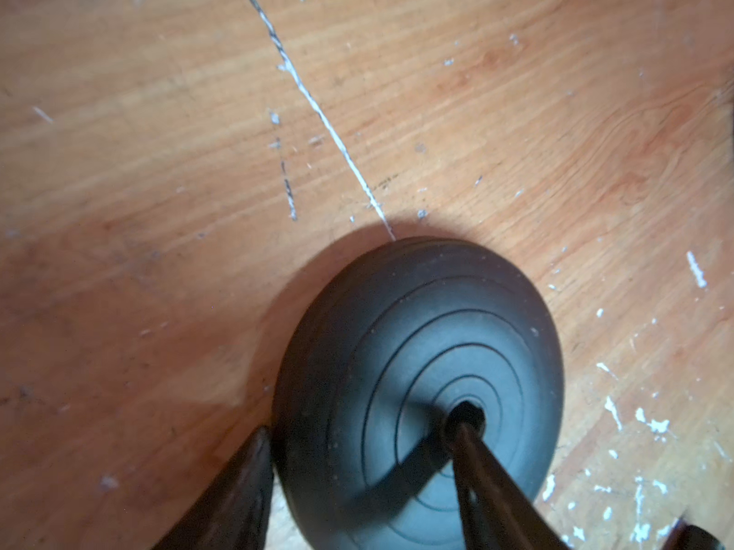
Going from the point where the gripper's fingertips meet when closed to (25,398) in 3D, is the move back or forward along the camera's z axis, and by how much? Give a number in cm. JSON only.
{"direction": "back", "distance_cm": 2.1}

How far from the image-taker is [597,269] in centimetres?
15.5

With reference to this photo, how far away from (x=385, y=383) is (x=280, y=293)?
0.042 m

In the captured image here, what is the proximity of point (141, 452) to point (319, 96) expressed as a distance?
0.367ft

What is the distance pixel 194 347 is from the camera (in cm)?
8.9

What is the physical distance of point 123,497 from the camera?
0.279ft

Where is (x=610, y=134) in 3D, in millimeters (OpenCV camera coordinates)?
(123, -66, 156)

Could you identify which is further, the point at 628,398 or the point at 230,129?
the point at 628,398

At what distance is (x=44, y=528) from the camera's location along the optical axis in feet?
0.259

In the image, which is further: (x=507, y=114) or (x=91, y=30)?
(x=507, y=114)

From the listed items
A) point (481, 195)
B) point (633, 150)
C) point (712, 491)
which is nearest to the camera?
point (481, 195)

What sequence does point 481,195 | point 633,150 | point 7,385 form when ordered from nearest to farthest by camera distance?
point 7,385
point 481,195
point 633,150

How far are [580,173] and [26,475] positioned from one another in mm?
220

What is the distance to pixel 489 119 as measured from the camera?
126 mm

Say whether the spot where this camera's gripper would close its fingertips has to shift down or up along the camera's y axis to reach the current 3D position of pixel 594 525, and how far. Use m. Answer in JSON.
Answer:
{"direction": "down", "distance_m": 0.072}

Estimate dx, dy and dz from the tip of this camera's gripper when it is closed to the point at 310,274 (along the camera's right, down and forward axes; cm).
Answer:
(-1.7, -4.8, 0.5)

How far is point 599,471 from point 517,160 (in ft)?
0.504

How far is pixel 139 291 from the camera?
8.4 cm

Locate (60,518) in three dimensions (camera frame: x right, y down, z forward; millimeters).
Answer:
(-79, 59, 80)

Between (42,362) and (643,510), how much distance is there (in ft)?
0.909

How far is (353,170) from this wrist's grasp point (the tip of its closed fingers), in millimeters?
82

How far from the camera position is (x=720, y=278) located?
20.2 centimetres

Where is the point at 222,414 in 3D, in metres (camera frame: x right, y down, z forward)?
(-0.044, 0.039, 0.093)

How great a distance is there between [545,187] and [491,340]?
83 millimetres

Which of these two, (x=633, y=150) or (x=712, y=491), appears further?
(x=712, y=491)

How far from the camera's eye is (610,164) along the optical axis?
156 mm

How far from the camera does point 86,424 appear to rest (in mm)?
81
